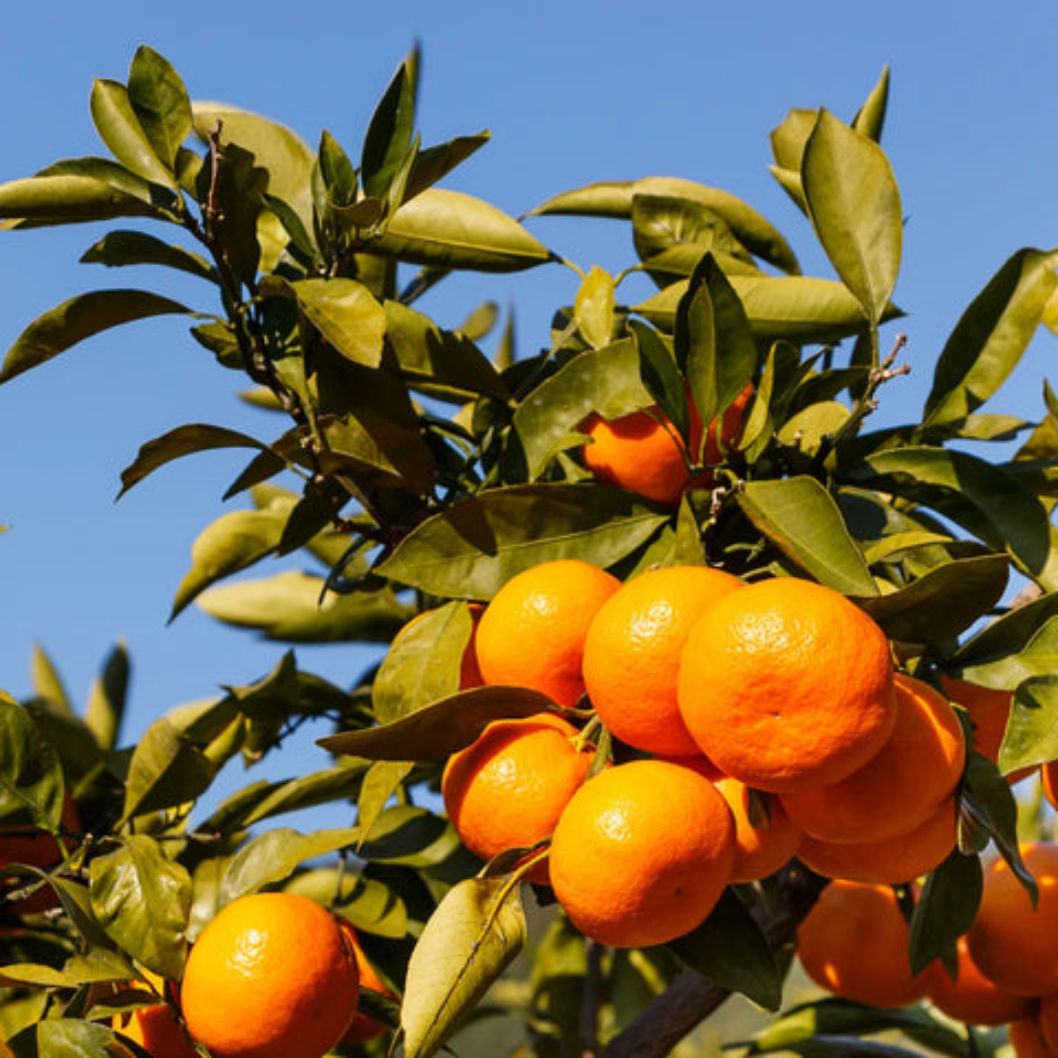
(1) What's your best estimate of how long the green leaf at (519, 536) is, in cm? Digits only.
Solution: 9.7
(2) In this image, is the orange at (787, 686) narrower than 9.7 centimetres?
Solution: Yep
(3) How broad is the cluster of oranges at (702, 746), in cm? Digits only.
Solution: 14.7
(4) How far from the camera would you say the orange at (787, 686) is, in cm? Digits only.
Solution: 56.6
